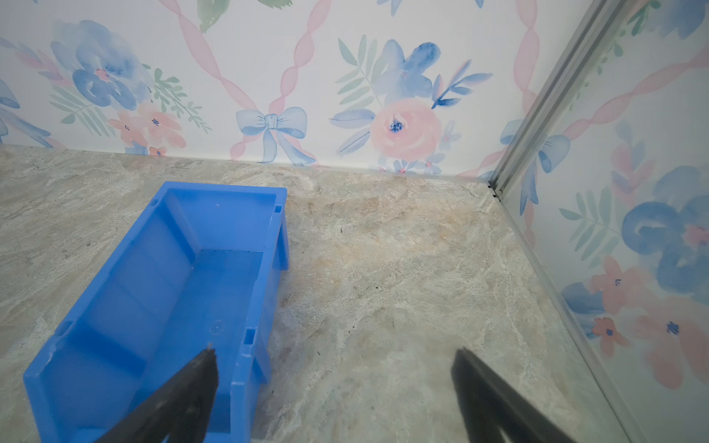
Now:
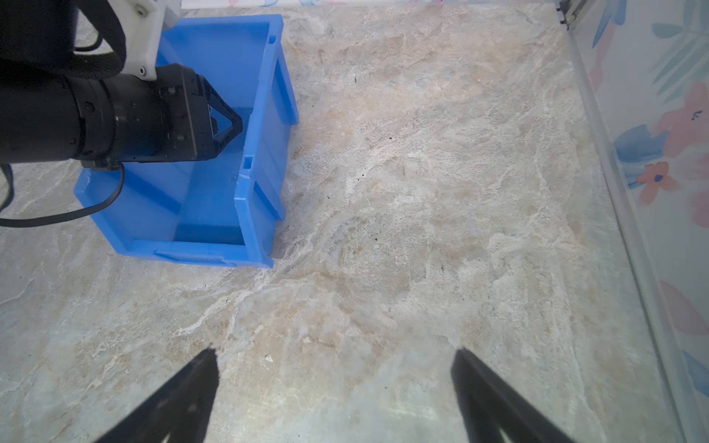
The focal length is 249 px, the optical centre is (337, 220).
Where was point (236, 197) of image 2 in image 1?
[233, 381]
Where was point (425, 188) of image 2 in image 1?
[416, 343]
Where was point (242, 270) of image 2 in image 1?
out of view
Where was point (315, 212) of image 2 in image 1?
[303, 373]
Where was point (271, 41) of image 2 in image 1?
[277, 210]
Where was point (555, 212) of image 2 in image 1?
[540, 370]
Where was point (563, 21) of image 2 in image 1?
[494, 195]
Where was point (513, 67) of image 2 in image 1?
[469, 229]
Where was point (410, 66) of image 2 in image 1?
[388, 222]
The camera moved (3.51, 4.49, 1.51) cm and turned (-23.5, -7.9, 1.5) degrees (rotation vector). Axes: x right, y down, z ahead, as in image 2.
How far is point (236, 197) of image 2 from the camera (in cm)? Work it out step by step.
In image 1: (233, 381)
Lens distortion: small, but non-square pixels can throw off triangulation
Depth by eye ≈ 19.4 cm
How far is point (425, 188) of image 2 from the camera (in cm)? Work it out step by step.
In image 1: (416, 343)
Lens distortion: small, but non-square pixels can throw off triangulation
Depth by eye ≈ 30.7 cm
